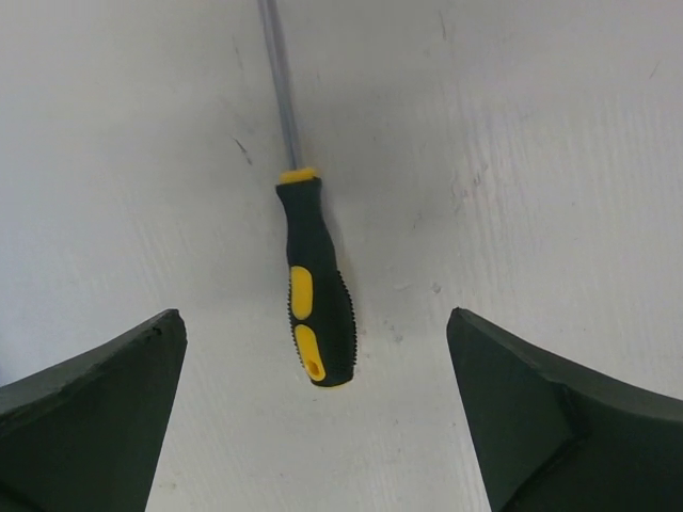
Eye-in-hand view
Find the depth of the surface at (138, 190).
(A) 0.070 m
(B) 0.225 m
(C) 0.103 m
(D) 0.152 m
B
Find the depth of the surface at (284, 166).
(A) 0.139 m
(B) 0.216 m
B
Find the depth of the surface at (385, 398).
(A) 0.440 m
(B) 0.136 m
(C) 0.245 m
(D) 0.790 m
C
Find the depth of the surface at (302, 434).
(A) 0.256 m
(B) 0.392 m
A
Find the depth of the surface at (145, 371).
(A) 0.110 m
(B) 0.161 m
A
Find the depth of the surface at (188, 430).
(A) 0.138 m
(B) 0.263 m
B
